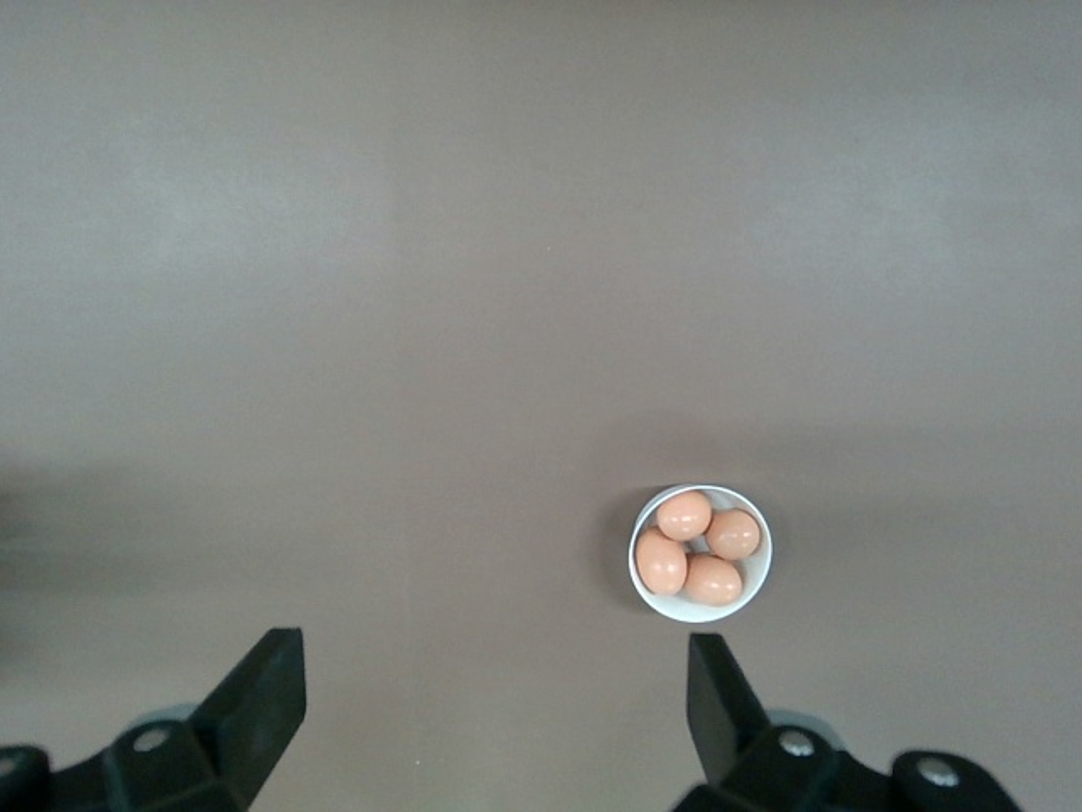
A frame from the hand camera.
From the camera, how far is the top egg near column 685, row 515 (centimetres)?
52.4 centimetres
open gripper how much for the top egg near column 685, row 515 (centimetres)?
4.5 centimetres
